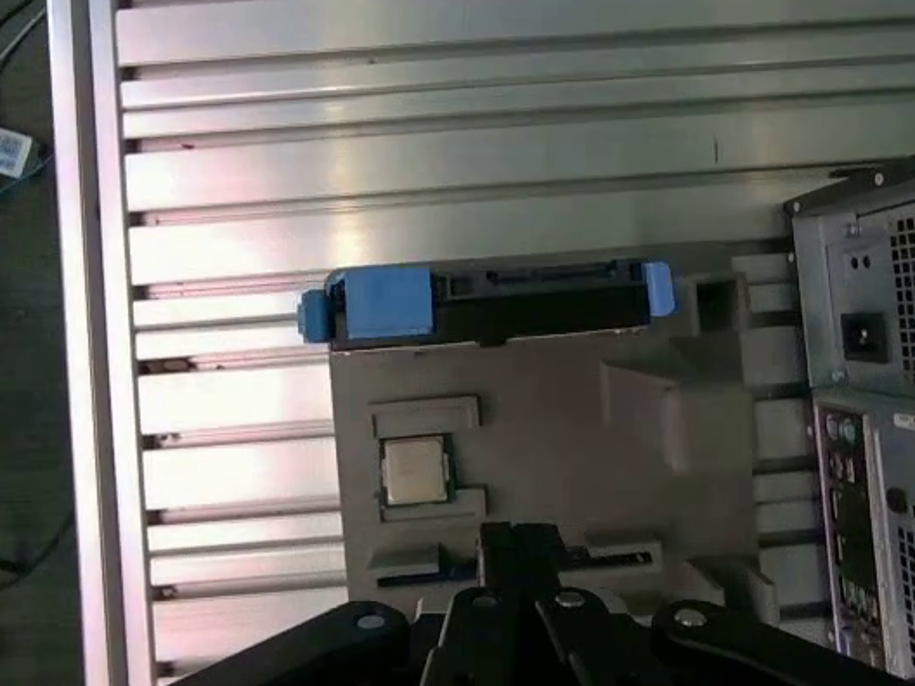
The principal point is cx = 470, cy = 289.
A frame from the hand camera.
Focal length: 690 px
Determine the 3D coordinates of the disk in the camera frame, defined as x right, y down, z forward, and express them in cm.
[1.8, 0.3, 21.6]
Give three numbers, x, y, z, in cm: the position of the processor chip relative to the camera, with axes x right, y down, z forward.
[-2.7, 9.1, 34.9]
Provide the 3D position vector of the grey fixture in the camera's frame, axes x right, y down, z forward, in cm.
[4.8, 5.1, 36.3]
